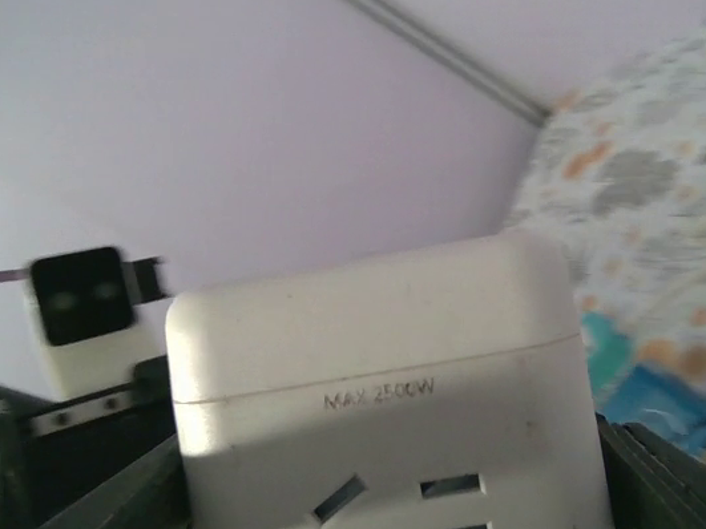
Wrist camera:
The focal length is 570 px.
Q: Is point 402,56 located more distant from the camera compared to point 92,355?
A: Yes.
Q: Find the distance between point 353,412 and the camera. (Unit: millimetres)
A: Depth: 77 mm.
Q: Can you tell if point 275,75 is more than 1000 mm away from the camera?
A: No.
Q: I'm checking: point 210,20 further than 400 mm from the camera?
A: Yes.
